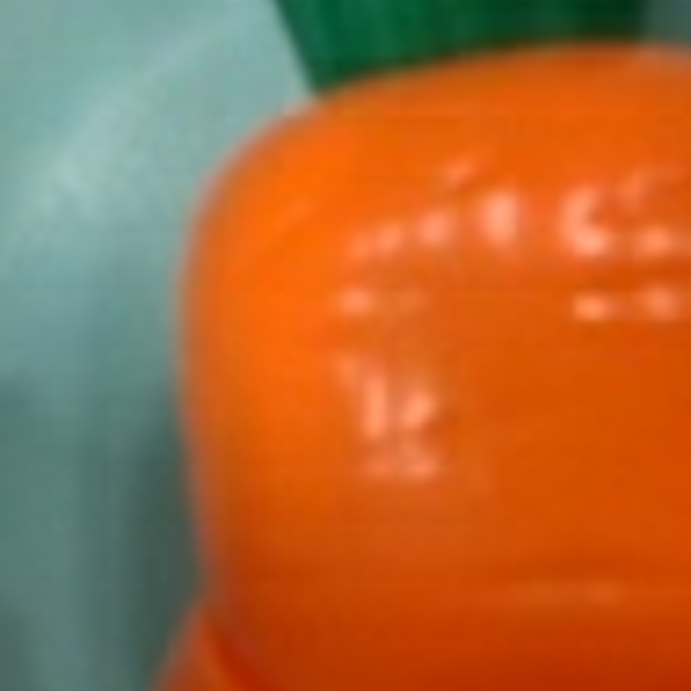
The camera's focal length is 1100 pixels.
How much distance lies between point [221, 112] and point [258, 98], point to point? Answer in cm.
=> 0.3 cm
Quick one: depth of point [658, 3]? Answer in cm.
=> 6.8 cm
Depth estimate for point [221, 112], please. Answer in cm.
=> 8.0 cm
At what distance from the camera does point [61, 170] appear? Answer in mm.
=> 81 mm
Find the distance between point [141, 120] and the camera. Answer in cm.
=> 8.0 cm
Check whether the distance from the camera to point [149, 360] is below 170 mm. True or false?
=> true
